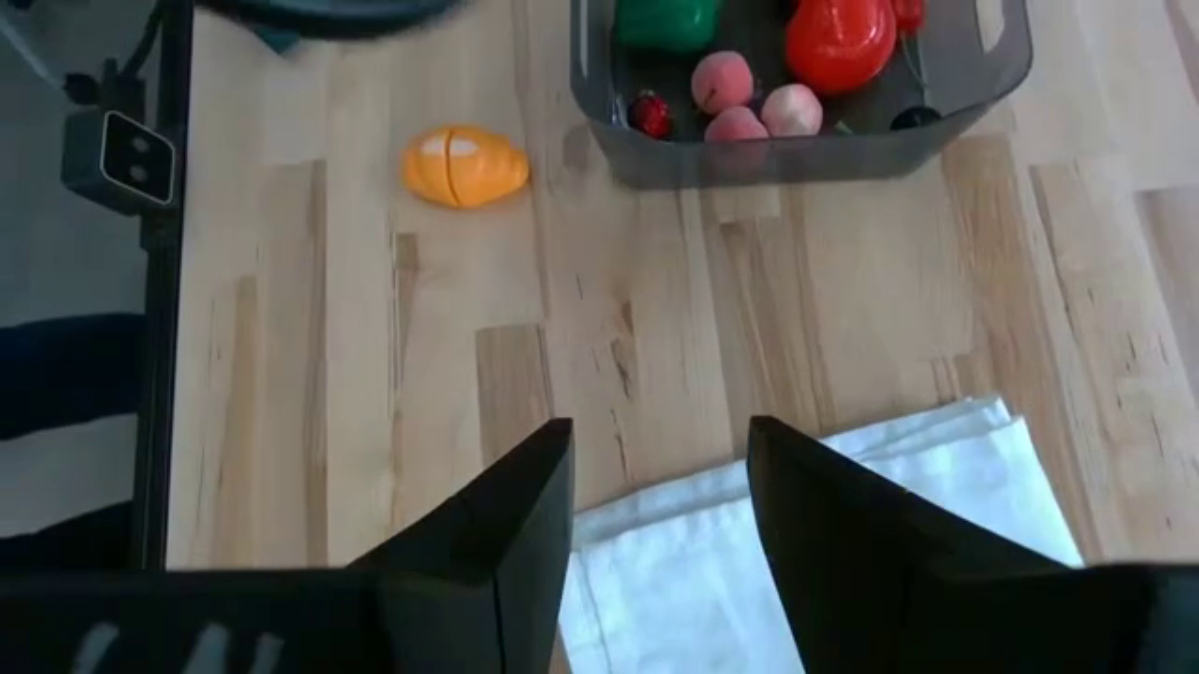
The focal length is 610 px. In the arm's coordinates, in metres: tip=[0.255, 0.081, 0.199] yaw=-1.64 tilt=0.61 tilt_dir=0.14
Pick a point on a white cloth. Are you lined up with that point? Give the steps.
White cloth: at (705, 583)
Where the gripper would land if lowered vertically: (691, 470)
Error right in the picture ≈ 0.005 m
Error up in the picture ≈ -0.052 m
Picture right, in the arm's axes = (cos(yaw), sin(yaw)) = (cos(-1.64), sin(-1.64)) = (-0.069, -0.998)
Picture up, in the arm's axes = (-sin(yaw), cos(yaw)) = (0.998, -0.069)
Move = error right × picture right + error up × picture up = 0.005 × (-0.069, -0.998) + (-0.052) × (0.998, -0.069) = (-0.052, -0.001) m
New position = tip + move = (0.255, 0.081) + (-0.052, -0.001) = (0.203, 0.080) m
Length of the move = √((-0.052)² + (-0.001)²) = 0.052 m
Lined up (within 0.02 m)? 0.052 ≥ 0.02, so no
